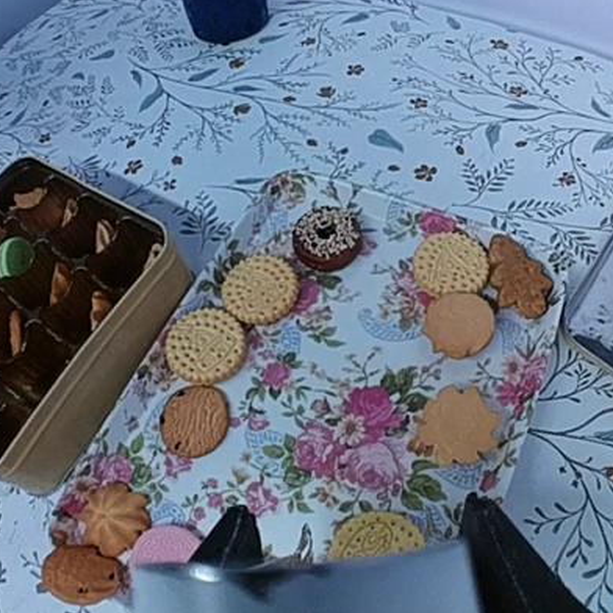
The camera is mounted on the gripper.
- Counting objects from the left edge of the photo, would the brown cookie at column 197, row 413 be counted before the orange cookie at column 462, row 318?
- yes
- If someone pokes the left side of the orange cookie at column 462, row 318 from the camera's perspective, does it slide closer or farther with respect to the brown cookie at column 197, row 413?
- farther
